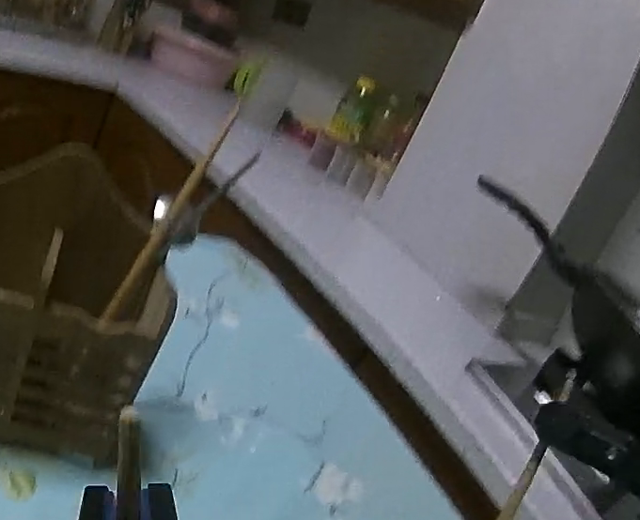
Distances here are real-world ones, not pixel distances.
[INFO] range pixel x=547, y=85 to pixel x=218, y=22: 1.10 metres
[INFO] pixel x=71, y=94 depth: 1.21 metres
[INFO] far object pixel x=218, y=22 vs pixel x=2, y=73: pixel x=218, y=22
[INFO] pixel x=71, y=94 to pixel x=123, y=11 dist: 0.48 metres
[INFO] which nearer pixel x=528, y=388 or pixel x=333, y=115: pixel x=528, y=388
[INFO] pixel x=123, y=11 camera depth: 1.54 metres
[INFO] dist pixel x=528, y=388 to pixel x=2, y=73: 1.17 metres
